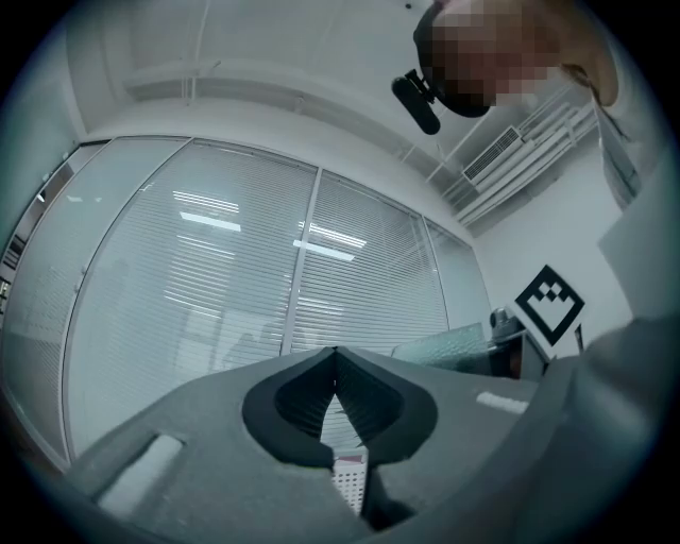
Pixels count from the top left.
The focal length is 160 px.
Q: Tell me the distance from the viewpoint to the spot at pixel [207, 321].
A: 19.9 in
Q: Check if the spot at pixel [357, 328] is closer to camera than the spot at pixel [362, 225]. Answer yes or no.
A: yes
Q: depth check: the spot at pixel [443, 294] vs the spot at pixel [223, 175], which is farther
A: the spot at pixel [443, 294]
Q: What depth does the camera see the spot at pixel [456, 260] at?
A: 58.5 in
